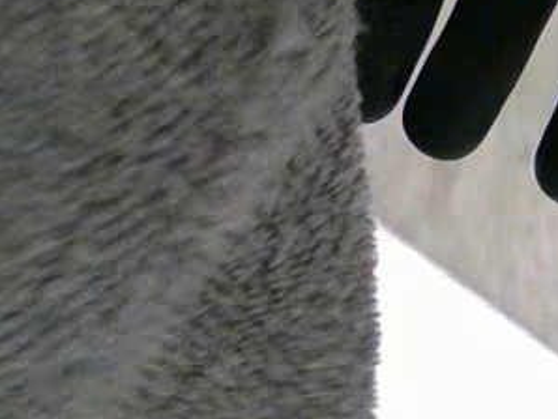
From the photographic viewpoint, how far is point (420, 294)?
674 millimetres

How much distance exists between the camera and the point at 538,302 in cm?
69.4

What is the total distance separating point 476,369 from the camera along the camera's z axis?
598 mm

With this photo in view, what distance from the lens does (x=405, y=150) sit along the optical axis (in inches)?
29.56

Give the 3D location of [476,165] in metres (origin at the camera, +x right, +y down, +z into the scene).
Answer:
(0.194, -0.043, 0.709)

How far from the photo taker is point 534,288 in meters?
0.693

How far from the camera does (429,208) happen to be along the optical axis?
744 millimetres

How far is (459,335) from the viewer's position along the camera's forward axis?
2.083 ft

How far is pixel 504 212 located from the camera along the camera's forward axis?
70.0 centimetres

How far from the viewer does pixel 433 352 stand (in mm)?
591
